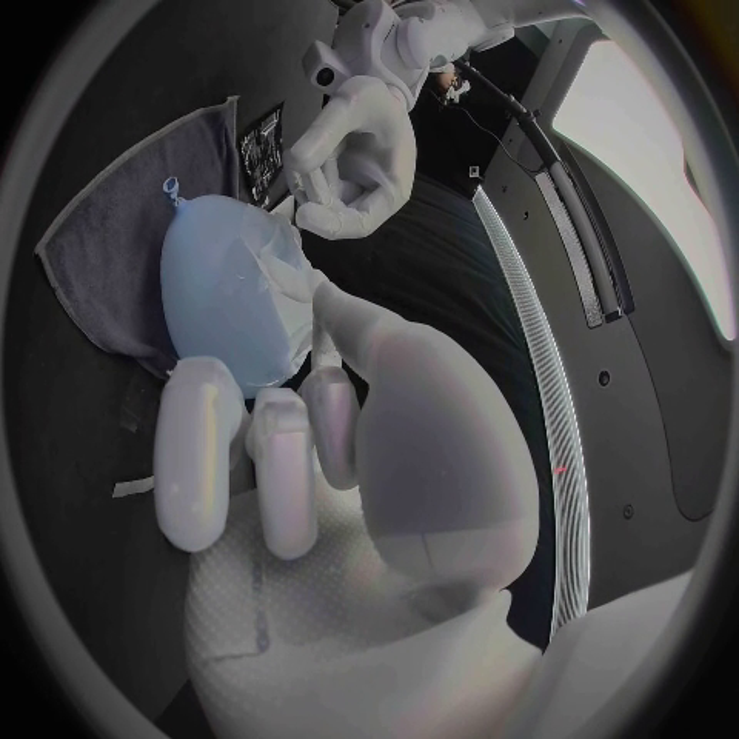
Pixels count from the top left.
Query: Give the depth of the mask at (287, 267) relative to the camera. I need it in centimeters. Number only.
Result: 18.1
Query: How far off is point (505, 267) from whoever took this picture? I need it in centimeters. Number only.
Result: 159.8
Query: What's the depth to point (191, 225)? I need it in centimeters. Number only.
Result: 12.3
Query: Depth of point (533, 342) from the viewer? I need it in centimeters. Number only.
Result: 126.7
